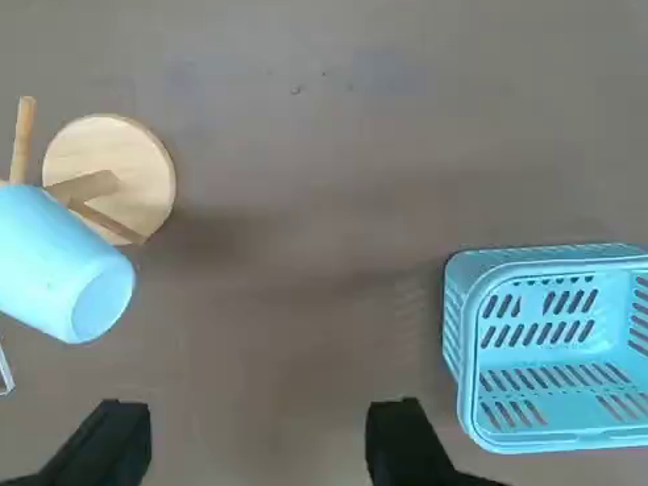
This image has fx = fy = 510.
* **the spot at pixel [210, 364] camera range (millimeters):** 641
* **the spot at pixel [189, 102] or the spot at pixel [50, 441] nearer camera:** spot at pixel [189, 102]
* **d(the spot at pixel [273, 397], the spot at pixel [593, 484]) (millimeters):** 475
